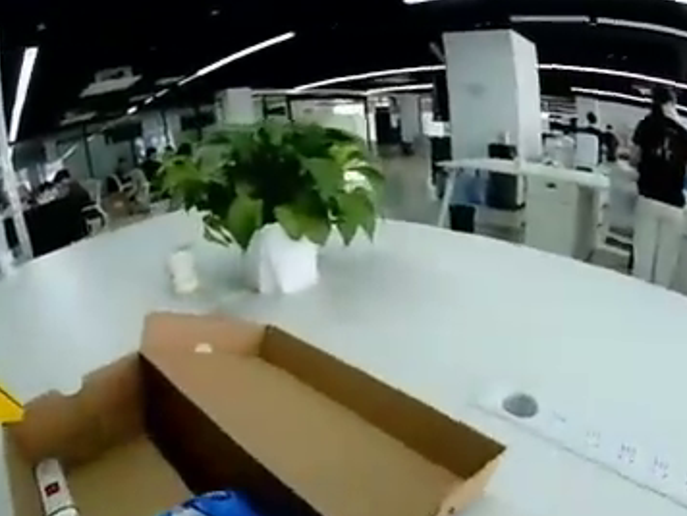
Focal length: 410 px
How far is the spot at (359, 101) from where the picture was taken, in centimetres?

617.0

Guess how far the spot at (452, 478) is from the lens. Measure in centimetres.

27.5

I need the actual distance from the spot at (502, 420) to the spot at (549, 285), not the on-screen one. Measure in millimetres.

419

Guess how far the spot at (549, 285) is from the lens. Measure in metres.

0.697

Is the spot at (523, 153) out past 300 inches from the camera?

No

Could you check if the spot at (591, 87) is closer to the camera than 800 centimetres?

Yes

